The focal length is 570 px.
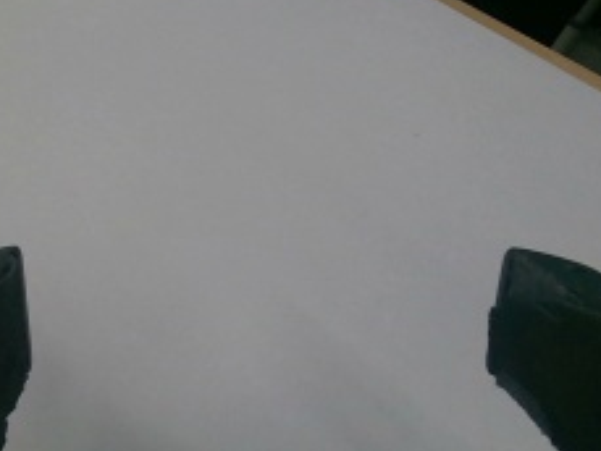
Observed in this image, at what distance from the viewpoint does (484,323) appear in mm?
198

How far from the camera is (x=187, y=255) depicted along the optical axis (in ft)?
0.557

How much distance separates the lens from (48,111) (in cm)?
19.2

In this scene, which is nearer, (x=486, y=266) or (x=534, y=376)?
(x=534, y=376)

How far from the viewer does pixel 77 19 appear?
0.242 m

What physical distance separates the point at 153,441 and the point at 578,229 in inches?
8.17

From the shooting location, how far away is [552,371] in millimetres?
86

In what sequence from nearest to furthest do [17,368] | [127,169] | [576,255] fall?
[17,368] < [127,169] < [576,255]

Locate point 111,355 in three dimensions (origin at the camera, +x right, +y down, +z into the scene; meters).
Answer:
(-0.047, 0.033, 0.137)

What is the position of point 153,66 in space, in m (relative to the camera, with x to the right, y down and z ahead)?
(-0.062, -0.067, 0.236)

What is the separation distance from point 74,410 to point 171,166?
0.096 m

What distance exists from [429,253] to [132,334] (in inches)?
4.51

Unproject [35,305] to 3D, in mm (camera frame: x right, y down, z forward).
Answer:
(-68, 21, 138)

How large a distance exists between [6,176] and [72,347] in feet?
0.209

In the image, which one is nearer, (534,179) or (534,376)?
(534,376)

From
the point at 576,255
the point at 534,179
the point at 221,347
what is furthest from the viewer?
the point at 534,179

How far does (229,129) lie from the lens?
22.4 cm

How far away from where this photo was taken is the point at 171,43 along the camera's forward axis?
0.839ft

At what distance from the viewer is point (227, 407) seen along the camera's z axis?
5.51 inches

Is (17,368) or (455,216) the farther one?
(455,216)

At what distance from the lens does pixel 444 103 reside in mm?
306

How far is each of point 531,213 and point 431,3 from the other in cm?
21.6

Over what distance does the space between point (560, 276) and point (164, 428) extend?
3.53 inches
